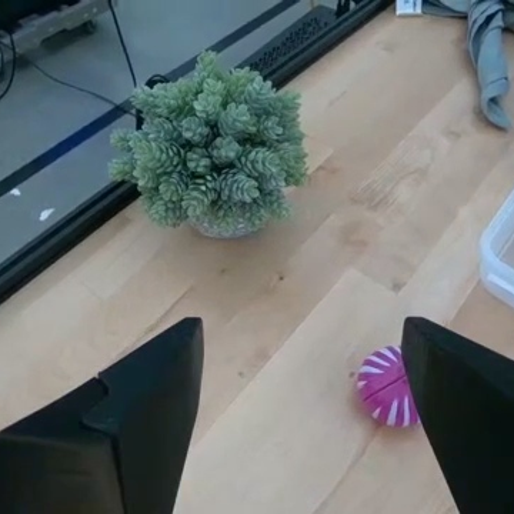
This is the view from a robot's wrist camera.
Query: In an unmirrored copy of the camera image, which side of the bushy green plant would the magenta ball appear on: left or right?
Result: right
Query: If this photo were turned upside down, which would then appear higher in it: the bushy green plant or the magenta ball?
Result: the magenta ball
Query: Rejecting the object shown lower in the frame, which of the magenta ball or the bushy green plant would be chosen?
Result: the bushy green plant
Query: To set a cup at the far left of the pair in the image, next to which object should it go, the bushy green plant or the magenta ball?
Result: the bushy green plant
